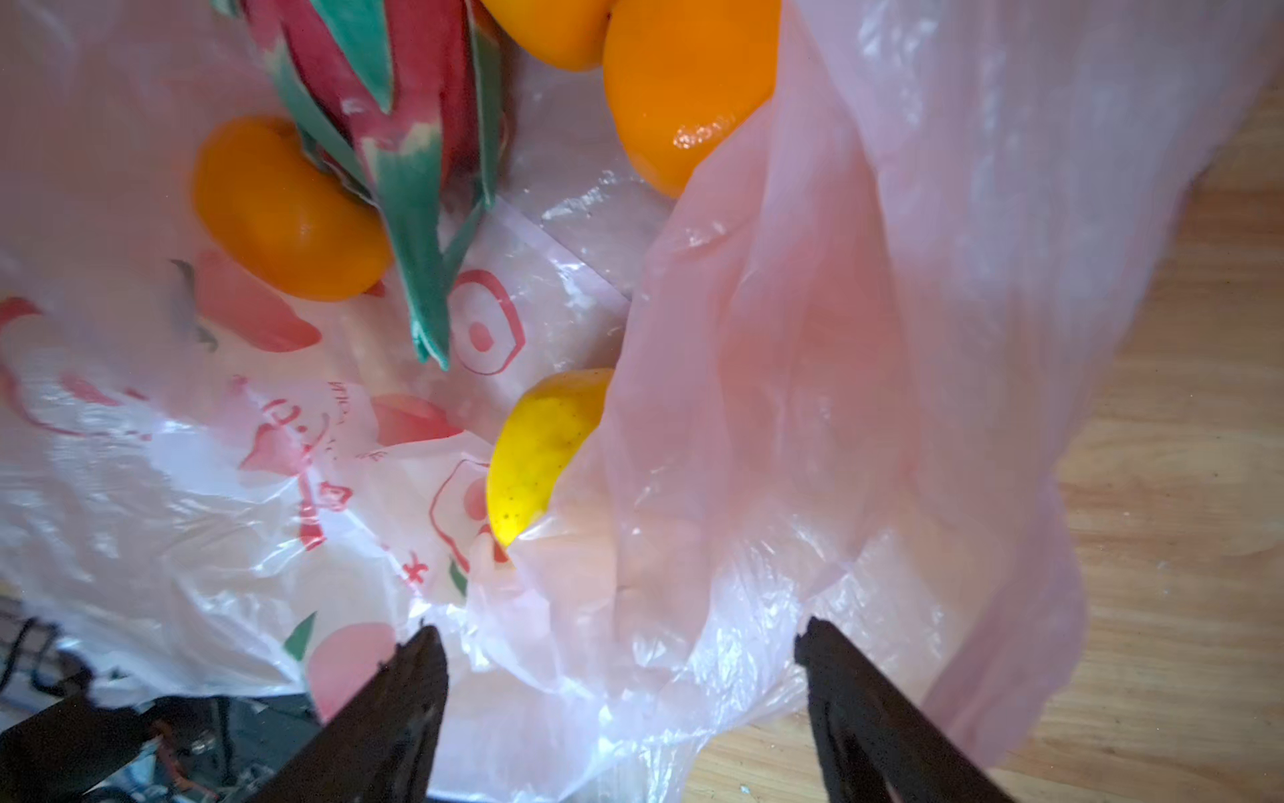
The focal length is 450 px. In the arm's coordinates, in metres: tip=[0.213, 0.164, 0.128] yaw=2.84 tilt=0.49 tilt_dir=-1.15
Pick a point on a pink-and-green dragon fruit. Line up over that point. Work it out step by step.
Pink-and-green dragon fruit: pixel (385, 71)
Spot straight below the gripper: (705, 483)
Offset right in the picture ~ -0.093 m
Offset up in the picture ~ 0.141 m
Picture right, in the arm's axes = (cos(yaw), sin(yaw)) = (cos(2.84), sin(2.84)) = (-0.955, 0.297)
Picture up, in the arm's axes = (-sin(yaw), cos(yaw)) = (-0.297, -0.955)
Move = offset right * picture right + offset up * picture up = -0.093 * (-0.955, 0.297) + 0.141 * (-0.297, -0.955) = (0.047, -0.162) m
Target = tip + move = (0.213, 0.164) + (0.047, -0.162) = (0.260, 0.002) m
Length of the move = sqrt(0.047**2 + (-0.162)**2) = 0.169 m
Lined up before moving (within 0.02 m)? 0.169 >= 0.02, so no
